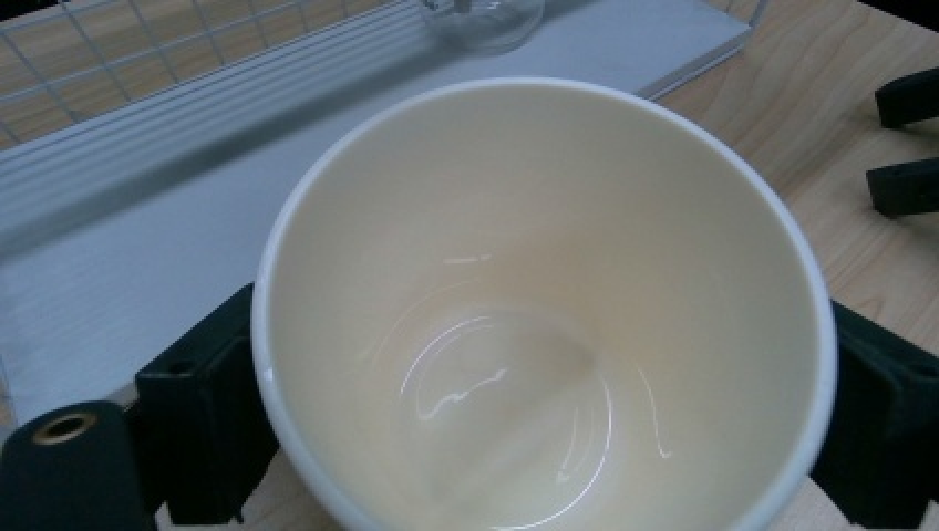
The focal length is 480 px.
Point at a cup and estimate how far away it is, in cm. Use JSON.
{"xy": [541, 299], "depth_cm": 13.3}
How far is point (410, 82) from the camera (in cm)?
25.3
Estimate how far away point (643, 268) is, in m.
0.101
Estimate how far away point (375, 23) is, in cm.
28.4
